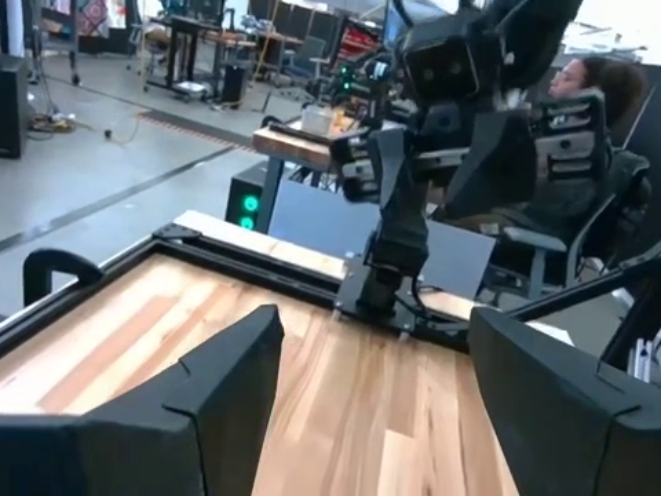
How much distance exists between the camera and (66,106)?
429.7cm

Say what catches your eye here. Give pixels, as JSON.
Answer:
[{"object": "person", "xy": [620, 88]}]

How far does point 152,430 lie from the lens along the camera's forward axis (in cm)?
4.8

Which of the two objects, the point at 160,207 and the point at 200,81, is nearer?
the point at 160,207

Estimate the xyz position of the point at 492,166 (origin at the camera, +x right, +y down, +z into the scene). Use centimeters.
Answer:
(9.7, -4.9, 26.5)

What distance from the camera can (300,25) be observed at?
17.218 ft

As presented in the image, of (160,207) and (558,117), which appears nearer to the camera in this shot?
(558,117)

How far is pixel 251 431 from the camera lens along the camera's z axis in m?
0.083

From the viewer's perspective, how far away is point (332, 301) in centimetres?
70.0

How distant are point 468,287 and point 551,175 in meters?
1.461

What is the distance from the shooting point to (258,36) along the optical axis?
5.353 m

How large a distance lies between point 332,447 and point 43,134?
13.035ft

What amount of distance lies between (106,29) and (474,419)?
6.916m

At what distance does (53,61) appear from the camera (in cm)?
548.0

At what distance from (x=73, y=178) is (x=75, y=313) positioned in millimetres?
2819

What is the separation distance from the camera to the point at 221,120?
16.644 feet

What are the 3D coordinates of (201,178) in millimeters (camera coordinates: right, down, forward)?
(-993, -536, 3467)

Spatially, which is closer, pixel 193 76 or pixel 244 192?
pixel 244 192
